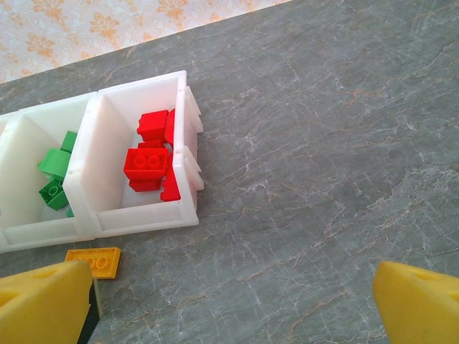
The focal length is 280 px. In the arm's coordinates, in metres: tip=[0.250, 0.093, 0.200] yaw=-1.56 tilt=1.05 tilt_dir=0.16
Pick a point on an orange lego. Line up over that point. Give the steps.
Orange lego: pixel (95, 259)
Spot straight below the gripper: (288, 321)
Gap right in the picture ≈ -0.203 m
Gap up in the picture ≈ 0.063 m
Picture right, in the arm's axes = (cos(yaw), sin(yaw)) = (cos(-1.56), sin(-1.56)) = (0.011, -1.000)
Picture up, in the arm's axes = (-sin(yaw), cos(yaw)) = (1.000, 0.011)
Move = gap right × picture right + gap up × picture up = -0.203 × (0.011, -1.000) + 0.063 × (1.000, 0.011) = (0.061, 0.204) m
New position = tip + move = (0.250, 0.093) + (0.061, 0.204) = (0.311, 0.297) m
Distance to move = √(0.061² + 0.204²) = 0.213 m
Lined up already (within 0.02 m)? 0.213 ≥ 0.02, so no
